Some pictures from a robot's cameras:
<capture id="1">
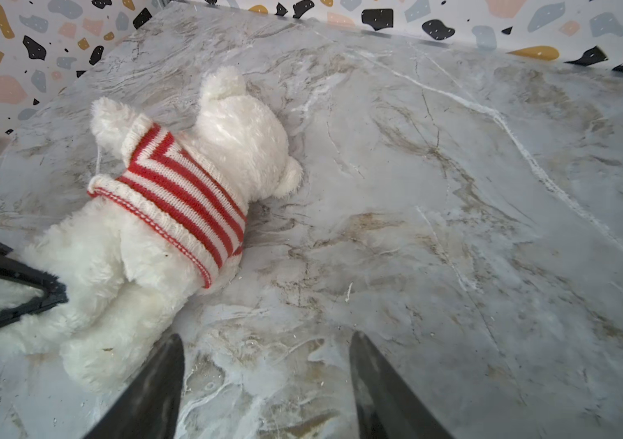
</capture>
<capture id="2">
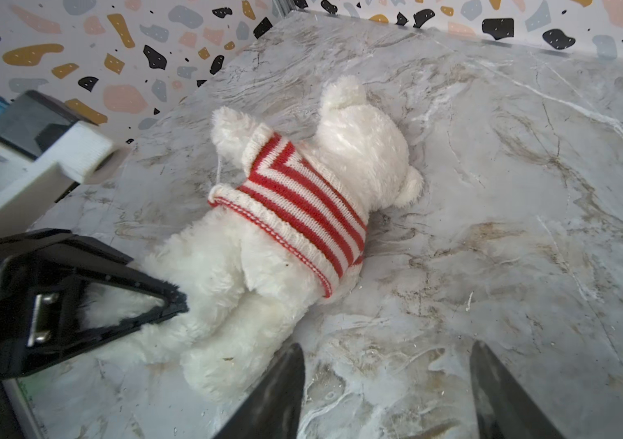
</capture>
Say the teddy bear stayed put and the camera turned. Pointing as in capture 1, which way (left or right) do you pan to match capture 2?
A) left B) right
A
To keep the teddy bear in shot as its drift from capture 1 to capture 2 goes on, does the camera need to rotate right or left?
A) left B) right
B
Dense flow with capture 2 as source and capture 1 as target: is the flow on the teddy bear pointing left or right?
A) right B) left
B
